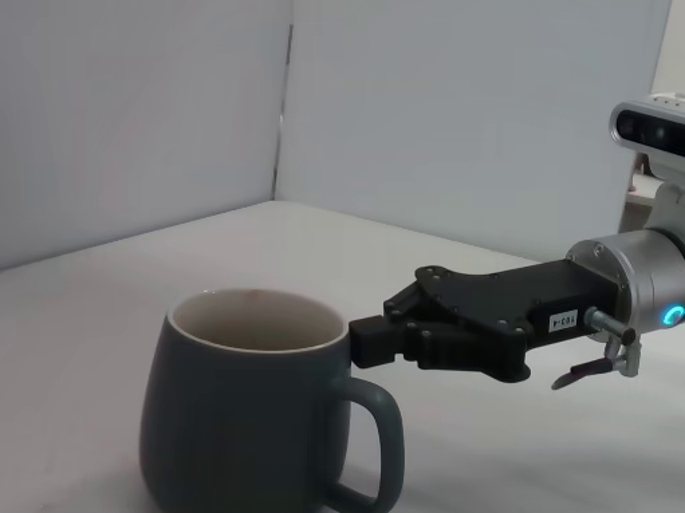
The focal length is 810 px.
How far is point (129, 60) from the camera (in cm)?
69.4
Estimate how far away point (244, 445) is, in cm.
33.9
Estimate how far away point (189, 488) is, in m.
0.346
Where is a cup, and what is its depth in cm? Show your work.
Position in the image: (251, 393)
Edges: (144, 412), (398, 412)
Size in the image = 398 - 144 = 254 px
Physical size ≈ 11.2 cm
Depth = focal length · physical size / size in the image = 810 · 11.2 / 254 = 35.7 cm
